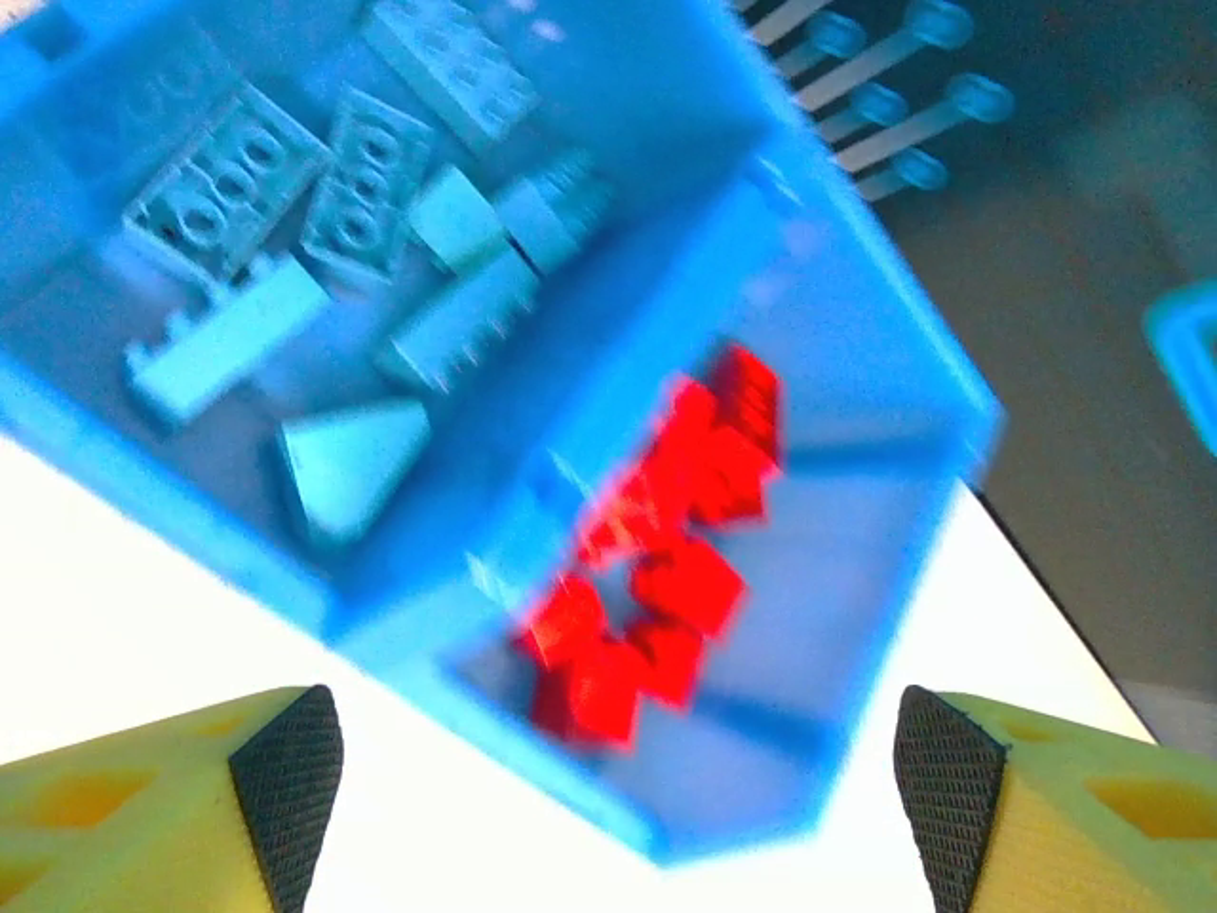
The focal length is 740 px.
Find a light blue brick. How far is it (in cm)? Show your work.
Position in the image: (204, 217)
Edges: (162, 263), (294, 121)
Span in the image = sqrt((294 - 162)^2 + (263 - 121)^2) = 194 px
Real span ≈ 6.6 cm
Distance = focal length * real span / span in the image = 740 * 6.6 / 194 = 25.2 cm
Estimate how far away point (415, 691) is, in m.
0.234
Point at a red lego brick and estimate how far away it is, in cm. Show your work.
Position in the image: (687, 584)
Edges: (644, 558), (739, 606)
Span in the image = sqrt((739 - 644)^2 + (606 - 558)^2) = 106 px
Real span ≈ 4.9 cm
Distance = focal length * real span / span in the image = 740 * 4.9 / 106 = 34.2 cm
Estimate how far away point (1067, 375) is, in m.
0.400
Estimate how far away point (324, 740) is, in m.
0.089
